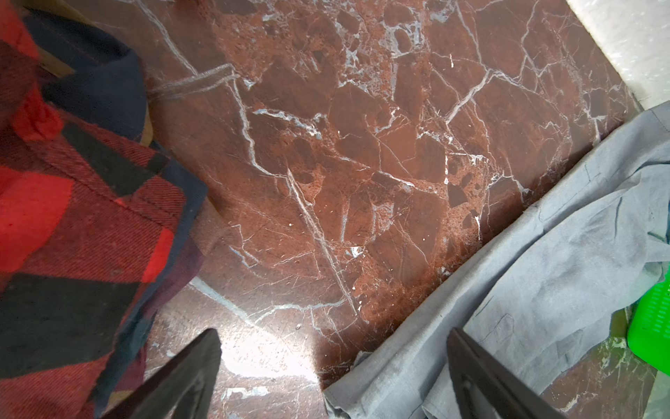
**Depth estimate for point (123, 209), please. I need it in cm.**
10.1

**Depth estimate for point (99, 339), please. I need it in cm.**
9.8

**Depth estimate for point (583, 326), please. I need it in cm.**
31.7

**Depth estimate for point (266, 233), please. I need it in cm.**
18.9

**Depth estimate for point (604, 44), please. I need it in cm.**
33.7

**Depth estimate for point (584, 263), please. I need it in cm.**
30.7

